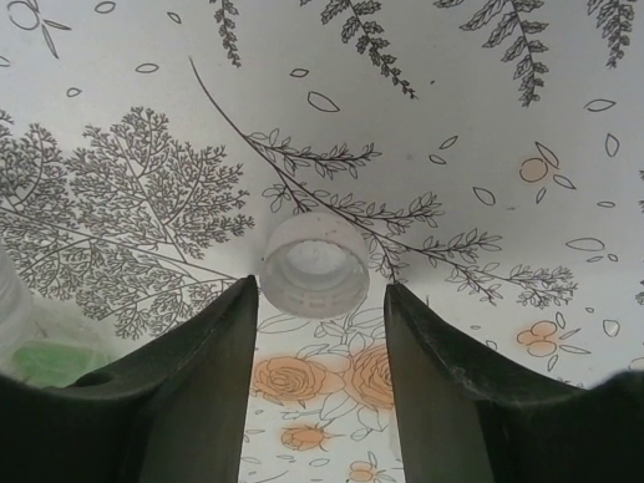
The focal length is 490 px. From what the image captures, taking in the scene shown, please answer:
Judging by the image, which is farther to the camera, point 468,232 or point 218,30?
point 468,232

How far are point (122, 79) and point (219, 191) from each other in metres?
0.038

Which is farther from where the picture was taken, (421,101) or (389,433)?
(389,433)

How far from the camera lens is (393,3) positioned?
107mm

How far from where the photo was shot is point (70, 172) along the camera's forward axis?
13.8 centimetres

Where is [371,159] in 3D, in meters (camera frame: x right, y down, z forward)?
(0.013, -0.022, 0.130)

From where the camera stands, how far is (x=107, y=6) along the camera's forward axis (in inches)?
4.36

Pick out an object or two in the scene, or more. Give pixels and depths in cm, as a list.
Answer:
- loose white cap [314,260]: 14.9 cm

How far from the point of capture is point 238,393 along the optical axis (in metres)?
0.118

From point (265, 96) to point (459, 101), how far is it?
4.8 centimetres

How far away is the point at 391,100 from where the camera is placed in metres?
0.120

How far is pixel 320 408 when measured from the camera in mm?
198

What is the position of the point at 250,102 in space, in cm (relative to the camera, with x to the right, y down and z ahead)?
(-1.8, -3.5, 12.3)

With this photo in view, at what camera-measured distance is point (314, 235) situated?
0.461 feet

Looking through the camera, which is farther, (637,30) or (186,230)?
(186,230)

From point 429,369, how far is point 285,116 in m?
0.072

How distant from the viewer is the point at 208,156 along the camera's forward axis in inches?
5.22

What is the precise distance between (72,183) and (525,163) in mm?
126
